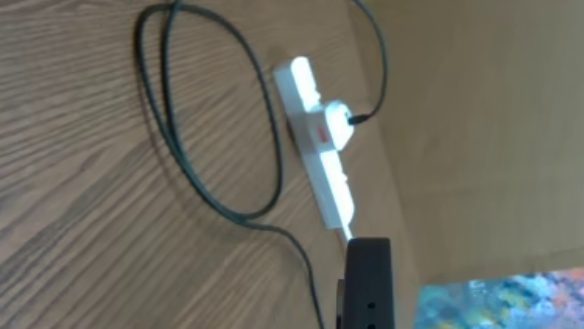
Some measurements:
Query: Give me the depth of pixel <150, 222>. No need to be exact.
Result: 35 cm.
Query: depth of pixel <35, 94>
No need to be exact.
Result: 29 cm.
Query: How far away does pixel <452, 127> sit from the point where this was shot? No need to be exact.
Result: 93 cm.
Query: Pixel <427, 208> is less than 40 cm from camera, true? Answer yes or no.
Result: No.
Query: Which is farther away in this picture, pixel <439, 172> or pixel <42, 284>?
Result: Pixel <439, 172>.
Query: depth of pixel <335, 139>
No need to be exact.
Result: 57 cm.
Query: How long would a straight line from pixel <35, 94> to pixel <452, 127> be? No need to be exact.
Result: 78 cm.
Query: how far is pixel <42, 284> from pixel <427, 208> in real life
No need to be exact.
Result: 83 cm.
